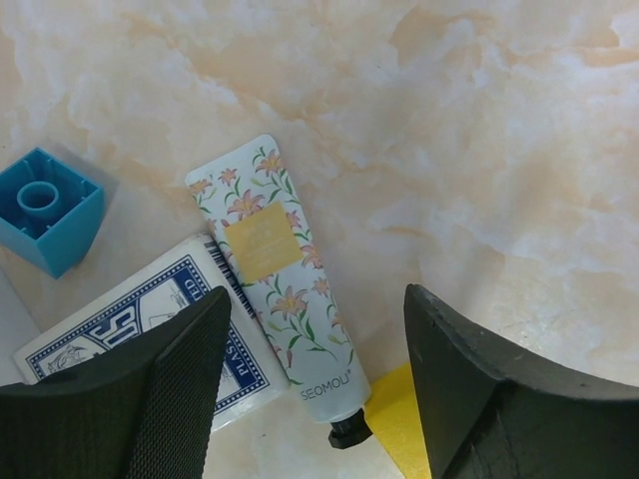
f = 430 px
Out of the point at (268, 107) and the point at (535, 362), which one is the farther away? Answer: point at (268, 107)
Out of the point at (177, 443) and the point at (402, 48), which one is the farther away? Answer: point at (402, 48)
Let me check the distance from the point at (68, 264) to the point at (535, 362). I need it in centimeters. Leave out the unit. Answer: 16.8
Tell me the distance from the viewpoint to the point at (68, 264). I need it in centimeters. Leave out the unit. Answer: 17.1
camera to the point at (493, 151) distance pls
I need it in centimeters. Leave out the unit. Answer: 15.3
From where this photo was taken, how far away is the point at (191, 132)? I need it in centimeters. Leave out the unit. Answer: 16.7
